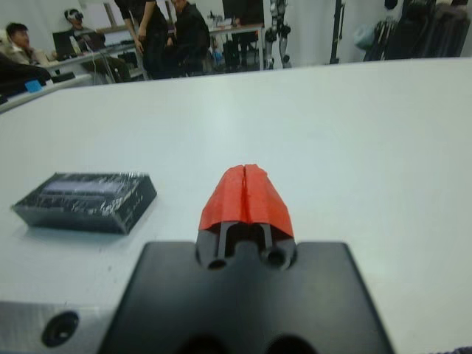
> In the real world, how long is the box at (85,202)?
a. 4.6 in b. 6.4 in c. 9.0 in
a. 4.6 in
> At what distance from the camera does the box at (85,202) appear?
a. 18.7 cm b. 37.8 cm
a. 18.7 cm
